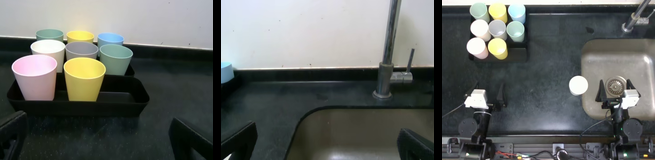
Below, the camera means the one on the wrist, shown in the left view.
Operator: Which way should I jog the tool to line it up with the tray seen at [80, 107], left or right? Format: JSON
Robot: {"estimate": "left"}
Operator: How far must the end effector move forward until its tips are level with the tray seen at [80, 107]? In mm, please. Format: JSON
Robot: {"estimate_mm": 144}
